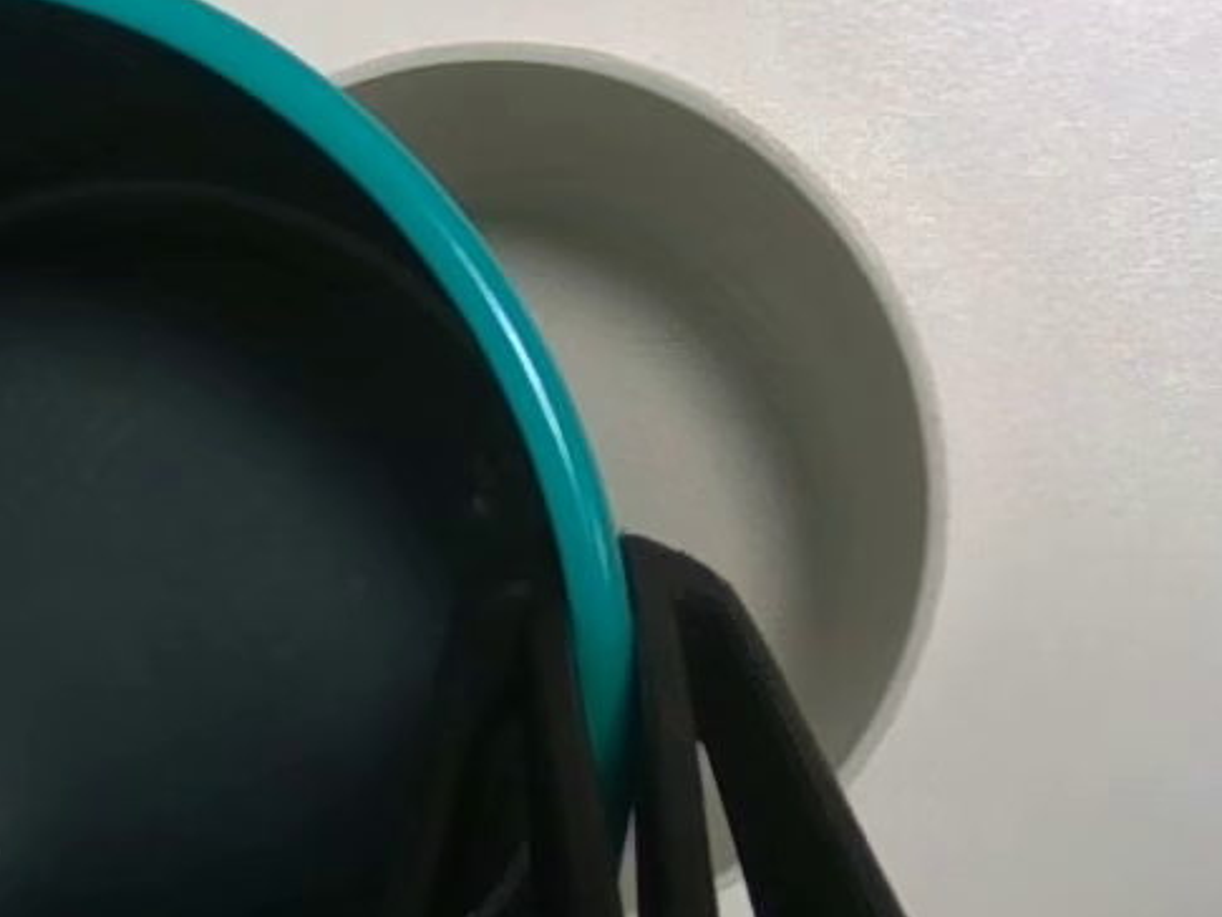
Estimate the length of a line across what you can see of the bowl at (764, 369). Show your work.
Real size ~ 10.3 cm
Edges: (532, 45), (913, 659)
Size in the image = sqrt((913 - 532)**2 + (659 - 45)**2) = 723 px
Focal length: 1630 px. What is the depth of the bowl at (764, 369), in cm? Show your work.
Depth = focal length * real size / size in the image = 1630 * 10.3 / 723 = 23.2 cm
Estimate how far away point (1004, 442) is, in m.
0.245
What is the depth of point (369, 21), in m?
0.253
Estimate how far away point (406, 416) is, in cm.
16.7
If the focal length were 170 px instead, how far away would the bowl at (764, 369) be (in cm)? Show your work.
Depth = focal length * real size / size in the image = 170 * 10.3 / 723 = 2.4 cm
